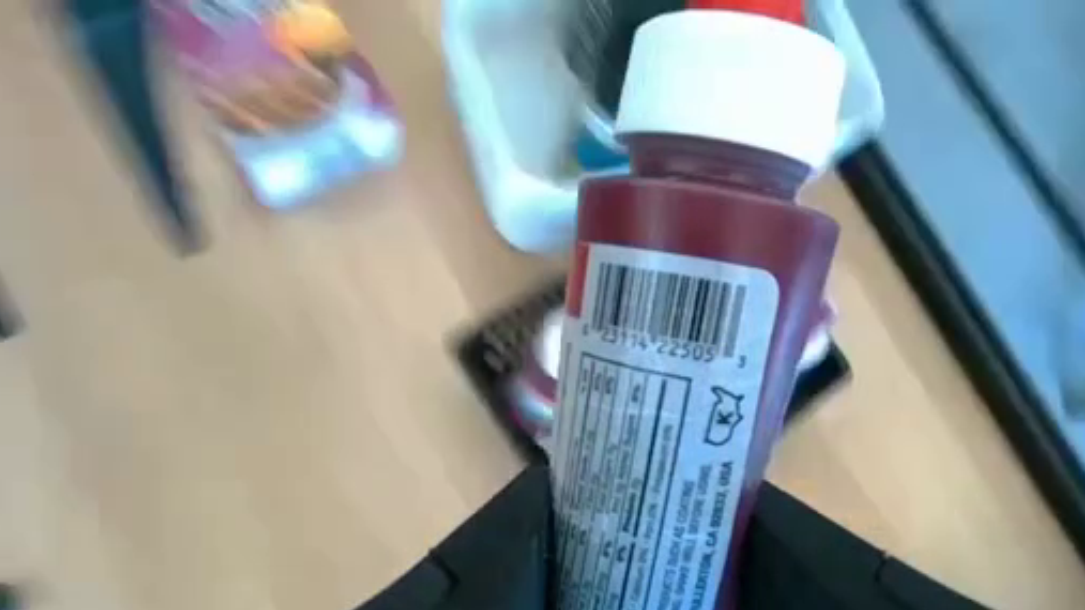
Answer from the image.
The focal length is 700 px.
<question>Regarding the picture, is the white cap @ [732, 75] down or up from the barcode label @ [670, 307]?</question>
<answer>Up</answer>
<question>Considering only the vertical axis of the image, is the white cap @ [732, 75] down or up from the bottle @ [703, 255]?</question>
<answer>Up</answer>
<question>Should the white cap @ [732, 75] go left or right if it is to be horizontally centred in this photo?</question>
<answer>Left</answer>
